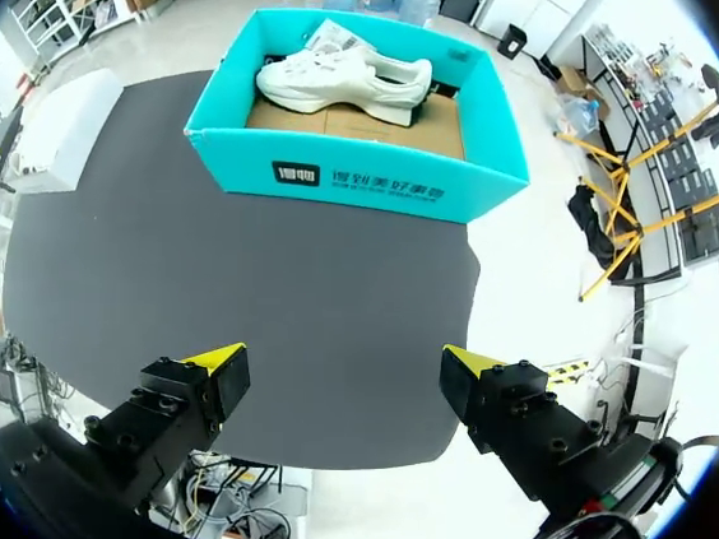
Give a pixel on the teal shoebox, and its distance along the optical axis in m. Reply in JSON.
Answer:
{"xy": [357, 179], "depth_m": 0.312}

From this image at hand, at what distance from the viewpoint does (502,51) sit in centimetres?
165.4

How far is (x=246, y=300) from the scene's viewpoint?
35.3cm

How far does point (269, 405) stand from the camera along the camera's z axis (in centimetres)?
33.6

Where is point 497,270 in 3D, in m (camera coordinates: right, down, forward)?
(0.723, 0.014, 1.281)

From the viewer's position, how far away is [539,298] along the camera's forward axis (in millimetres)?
1304

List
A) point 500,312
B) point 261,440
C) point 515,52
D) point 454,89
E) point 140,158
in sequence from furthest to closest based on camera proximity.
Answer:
point 515,52 → point 500,312 → point 454,89 → point 140,158 → point 261,440

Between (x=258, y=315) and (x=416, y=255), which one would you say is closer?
(x=258, y=315)

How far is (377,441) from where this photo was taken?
0.351 metres

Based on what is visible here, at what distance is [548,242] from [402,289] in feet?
4.905

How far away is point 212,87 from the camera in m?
0.234

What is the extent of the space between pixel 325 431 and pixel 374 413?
76 mm

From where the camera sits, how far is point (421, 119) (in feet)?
1.424

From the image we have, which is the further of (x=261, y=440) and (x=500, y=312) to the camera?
(x=500, y=312)

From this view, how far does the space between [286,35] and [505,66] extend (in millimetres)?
2393

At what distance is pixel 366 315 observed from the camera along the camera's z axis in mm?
376

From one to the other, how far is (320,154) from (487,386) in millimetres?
260

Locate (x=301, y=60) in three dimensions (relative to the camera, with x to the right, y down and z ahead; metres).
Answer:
(-0.086, -0.322, 0.317)
